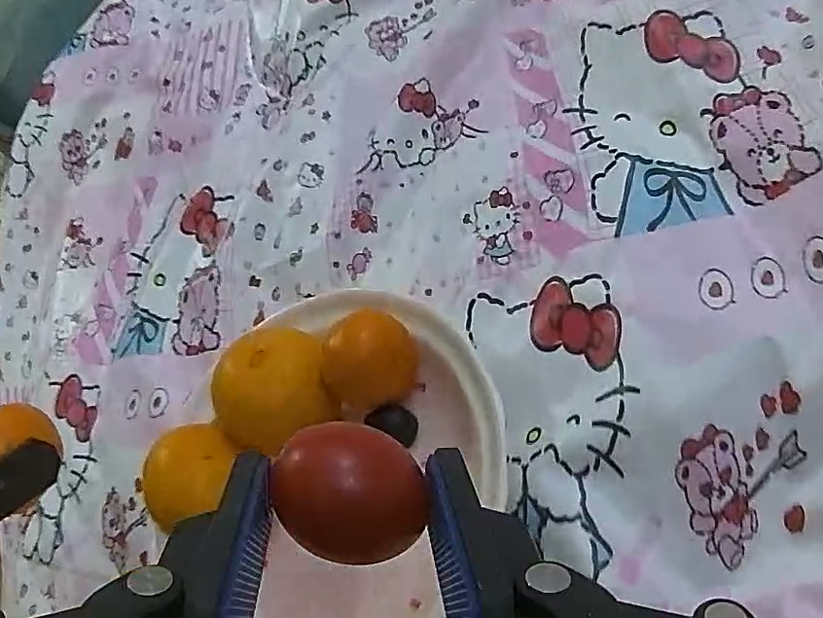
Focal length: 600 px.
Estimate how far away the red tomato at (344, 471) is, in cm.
11.9
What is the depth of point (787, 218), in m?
0.18
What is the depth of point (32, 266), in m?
0.50
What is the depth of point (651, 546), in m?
0.18
